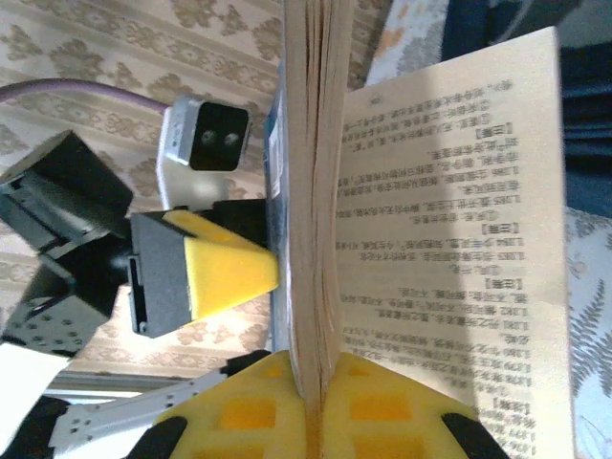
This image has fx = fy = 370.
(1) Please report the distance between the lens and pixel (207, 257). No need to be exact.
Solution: 15 cm
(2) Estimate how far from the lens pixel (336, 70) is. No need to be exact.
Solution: 7 cm
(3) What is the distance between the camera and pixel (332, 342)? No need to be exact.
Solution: 8 cm
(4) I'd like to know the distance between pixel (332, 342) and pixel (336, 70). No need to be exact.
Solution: 5 cm
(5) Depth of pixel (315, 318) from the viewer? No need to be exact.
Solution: 7 cm
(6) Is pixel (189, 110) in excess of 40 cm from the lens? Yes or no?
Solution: no
